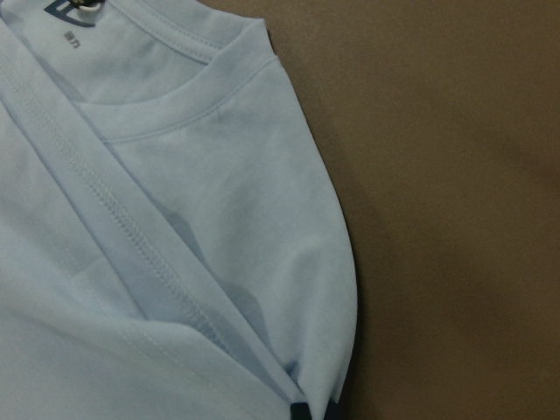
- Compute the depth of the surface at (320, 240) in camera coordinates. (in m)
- 0.16 m
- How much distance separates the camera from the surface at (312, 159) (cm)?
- 17 cm
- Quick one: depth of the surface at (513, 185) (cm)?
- 15 cm
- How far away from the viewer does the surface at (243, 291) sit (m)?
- 0.17 m
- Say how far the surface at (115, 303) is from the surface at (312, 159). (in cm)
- 11 cm
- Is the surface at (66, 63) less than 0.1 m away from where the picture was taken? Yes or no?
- No
